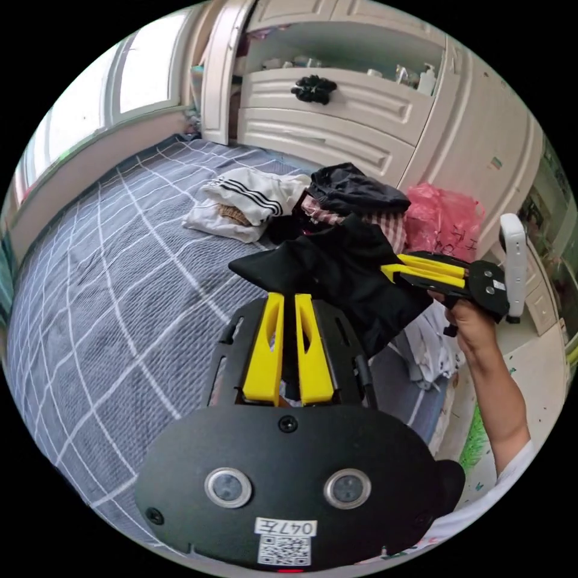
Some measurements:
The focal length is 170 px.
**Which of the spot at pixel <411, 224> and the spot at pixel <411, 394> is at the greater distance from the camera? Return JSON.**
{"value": "spot at pixel <411, 224>"}

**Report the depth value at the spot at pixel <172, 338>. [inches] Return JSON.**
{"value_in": 9.8}

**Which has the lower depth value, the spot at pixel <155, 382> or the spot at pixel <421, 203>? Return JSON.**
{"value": "spot at pixel <155, 382>"}

